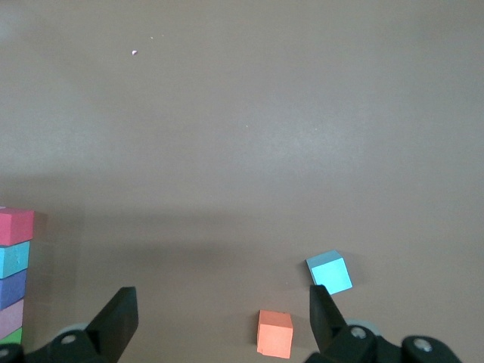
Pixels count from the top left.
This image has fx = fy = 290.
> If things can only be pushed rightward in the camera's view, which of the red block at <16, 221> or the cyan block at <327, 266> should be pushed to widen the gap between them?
the cyan block
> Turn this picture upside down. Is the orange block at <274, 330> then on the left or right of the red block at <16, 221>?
left
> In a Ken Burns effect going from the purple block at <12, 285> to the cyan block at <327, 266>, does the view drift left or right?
right
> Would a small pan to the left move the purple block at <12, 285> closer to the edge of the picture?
no
